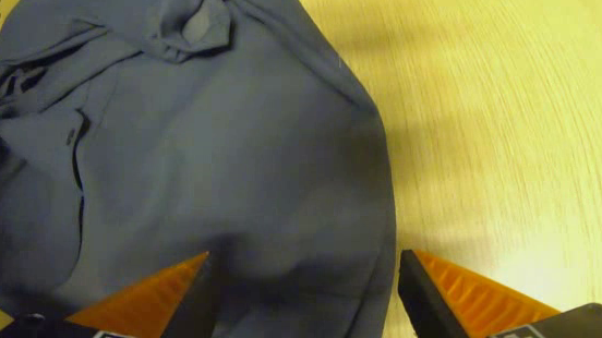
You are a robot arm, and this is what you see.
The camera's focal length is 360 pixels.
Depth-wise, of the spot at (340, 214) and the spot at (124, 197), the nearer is the spot at (340, 214).
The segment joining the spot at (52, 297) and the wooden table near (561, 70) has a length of 16.7 inches.
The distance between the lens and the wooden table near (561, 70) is 6.6 inches.
